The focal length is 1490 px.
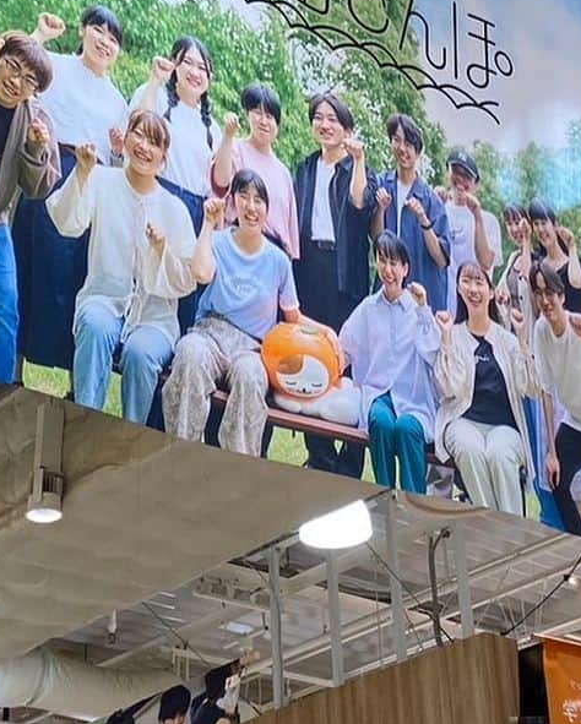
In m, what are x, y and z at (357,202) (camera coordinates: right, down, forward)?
(0.16, -0.38, 3.53)

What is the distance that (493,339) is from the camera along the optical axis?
3.64 m

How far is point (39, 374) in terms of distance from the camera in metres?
2.78

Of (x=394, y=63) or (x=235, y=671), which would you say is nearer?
(x=394, y=63)

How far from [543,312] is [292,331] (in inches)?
35.2

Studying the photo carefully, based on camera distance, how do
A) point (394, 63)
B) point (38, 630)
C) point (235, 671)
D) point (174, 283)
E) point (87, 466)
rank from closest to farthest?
point (174, 283) < point (394, 63) < point (235, 671) < point (87, 466) < point (38, 630)

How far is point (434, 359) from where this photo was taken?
3.48 m

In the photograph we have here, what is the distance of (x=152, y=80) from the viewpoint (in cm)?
321

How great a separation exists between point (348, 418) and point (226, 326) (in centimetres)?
34

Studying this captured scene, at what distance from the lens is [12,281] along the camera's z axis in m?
2.79

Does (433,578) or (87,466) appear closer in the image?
(87,466)

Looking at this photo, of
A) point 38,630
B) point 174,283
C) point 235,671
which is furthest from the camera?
point 38,630

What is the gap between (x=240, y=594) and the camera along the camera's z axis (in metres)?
11.8

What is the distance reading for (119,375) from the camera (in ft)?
9.55

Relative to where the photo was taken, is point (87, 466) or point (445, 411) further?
point (87, 466)

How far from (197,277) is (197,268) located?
0.07 ft

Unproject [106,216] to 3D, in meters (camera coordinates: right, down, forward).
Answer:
(-0.37, -0.29, 2.99)

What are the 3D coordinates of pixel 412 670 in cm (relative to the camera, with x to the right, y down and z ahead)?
(64, 162, 802)

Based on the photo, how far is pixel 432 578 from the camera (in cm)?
931

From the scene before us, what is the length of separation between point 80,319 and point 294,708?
20.3 feet

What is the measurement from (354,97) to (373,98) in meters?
0.06

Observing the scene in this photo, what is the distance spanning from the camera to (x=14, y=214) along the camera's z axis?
9.32ft

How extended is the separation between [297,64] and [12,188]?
3.06 feet
